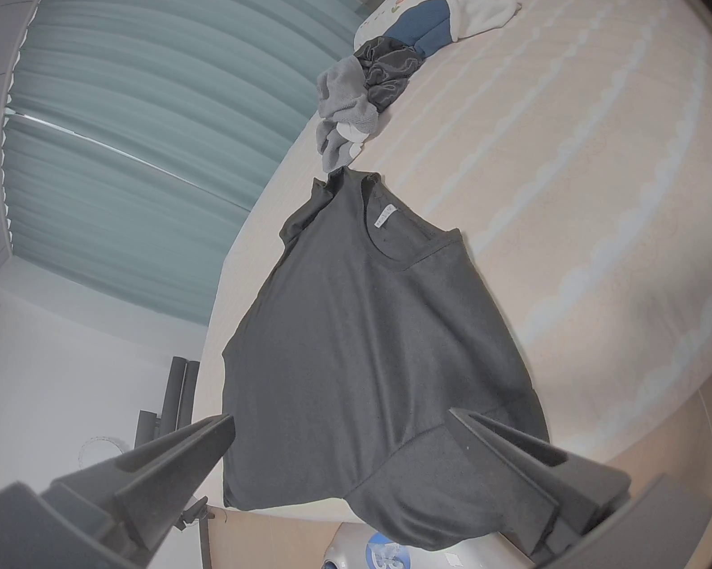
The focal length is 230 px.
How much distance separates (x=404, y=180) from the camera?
0.281m

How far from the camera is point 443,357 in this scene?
16.2 centimetres

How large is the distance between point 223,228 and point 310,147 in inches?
45.68

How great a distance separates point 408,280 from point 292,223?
0.990 feet

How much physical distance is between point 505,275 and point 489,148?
0.447 feet

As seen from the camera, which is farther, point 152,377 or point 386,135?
point 152,377

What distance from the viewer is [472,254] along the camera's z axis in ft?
0.594

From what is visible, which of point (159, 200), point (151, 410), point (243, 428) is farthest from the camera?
point (151, 410)

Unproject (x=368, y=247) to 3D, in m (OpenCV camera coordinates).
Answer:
(0.015, -0.044, 0.276)

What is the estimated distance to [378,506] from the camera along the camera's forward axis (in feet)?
0.469

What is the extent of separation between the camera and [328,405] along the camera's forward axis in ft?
0.752

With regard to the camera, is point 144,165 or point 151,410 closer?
point 144,165

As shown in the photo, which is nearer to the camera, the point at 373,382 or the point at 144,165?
the point at 373,382

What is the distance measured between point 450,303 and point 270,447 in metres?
0.310

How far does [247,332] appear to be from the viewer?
0.501 metres

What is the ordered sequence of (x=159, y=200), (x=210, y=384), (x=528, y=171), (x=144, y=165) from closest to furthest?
1. (x=528, y=171)
2. (x=210, y=384)
3. (x=144, y=165)
4. (x=159, y=200)

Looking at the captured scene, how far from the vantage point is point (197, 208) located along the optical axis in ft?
4.503

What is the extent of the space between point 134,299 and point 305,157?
2.358 m

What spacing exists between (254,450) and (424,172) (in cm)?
46.8

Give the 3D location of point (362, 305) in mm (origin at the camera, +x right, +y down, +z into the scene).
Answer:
(7, 22, 247)

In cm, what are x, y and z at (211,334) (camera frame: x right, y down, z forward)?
(-68.7, 23.3, 96.4)

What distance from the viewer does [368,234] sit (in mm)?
284

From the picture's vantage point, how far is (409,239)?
23.2 cm
